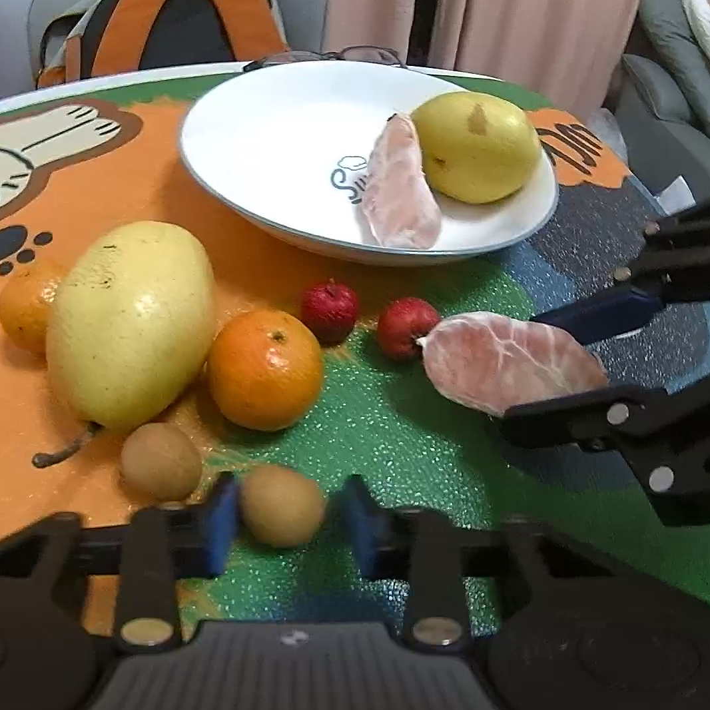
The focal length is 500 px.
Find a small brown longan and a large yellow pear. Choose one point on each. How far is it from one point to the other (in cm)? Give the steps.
Small brown longan: at (283, 506), depth ≈ 14.6 cm
Large yellow pear: at (132, 325), depth ≈ 14.4 cm
Difference in the image plane ≈ 7.1 cm
Depth difference = 14.6 − 14.4 = 0.2 cm
Distance = √(difference in the image plane² + depth difference²) = √(7.1² + 0.2²) = 7.1 cm
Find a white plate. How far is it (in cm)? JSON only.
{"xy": [272, 125], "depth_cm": 27.9}
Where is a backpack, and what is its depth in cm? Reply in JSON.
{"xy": [178, 25], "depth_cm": 52.6}
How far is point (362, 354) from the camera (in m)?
0.205
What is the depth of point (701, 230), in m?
0.128
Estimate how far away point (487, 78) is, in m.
0.396
